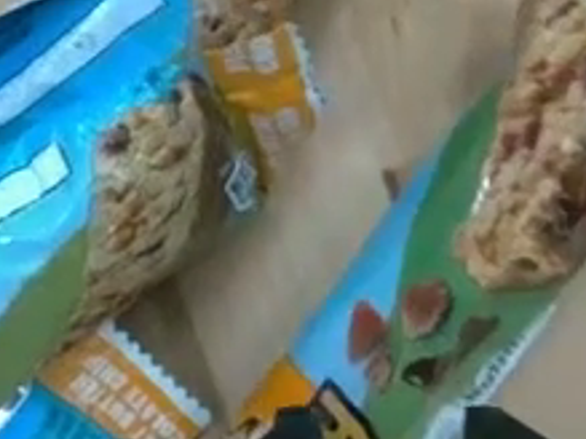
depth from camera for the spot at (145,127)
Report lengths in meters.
0.114 meters

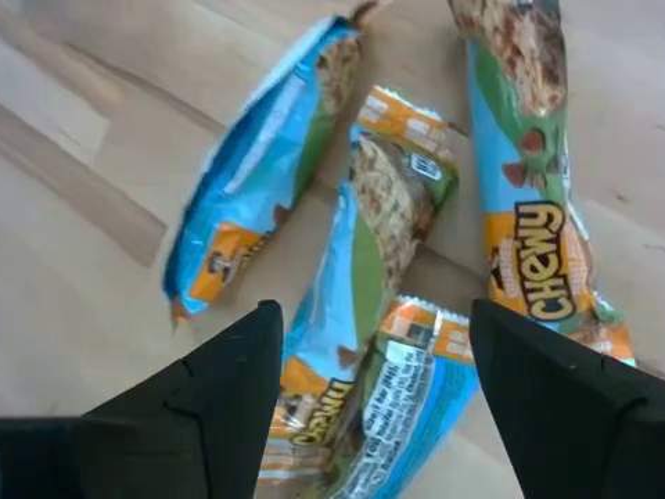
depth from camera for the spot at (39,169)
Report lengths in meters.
0.226 meters

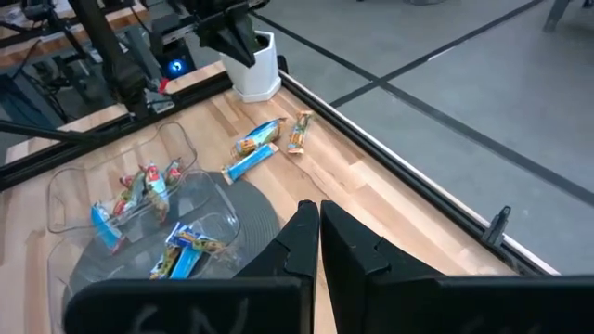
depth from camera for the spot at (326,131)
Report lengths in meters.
0.688 meters

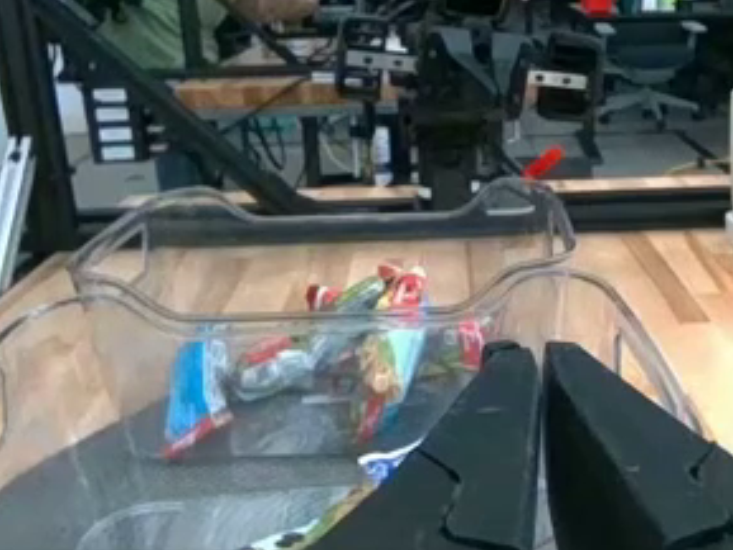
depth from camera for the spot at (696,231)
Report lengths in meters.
0.729 meters

